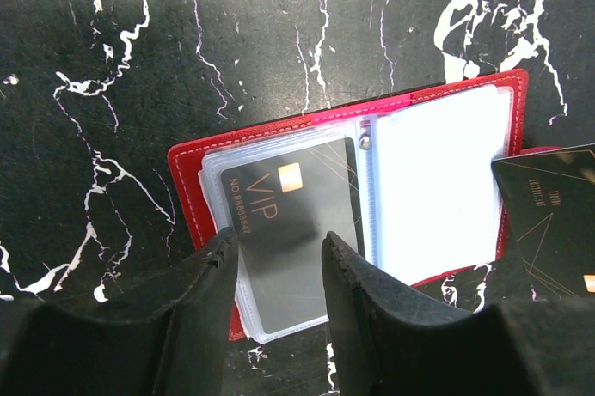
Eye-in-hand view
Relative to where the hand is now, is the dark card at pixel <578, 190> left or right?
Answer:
Should be right.
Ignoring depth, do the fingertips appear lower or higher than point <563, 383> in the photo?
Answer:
The fingertips are higher in the photo.
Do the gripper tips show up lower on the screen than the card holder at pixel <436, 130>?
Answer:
Yes.
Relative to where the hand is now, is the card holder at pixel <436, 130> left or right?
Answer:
Should be right.
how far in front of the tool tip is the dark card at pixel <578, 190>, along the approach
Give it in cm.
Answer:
Roughly 2.0 cm.
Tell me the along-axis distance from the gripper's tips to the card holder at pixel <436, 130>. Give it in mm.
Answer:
Around 39 mm to go.
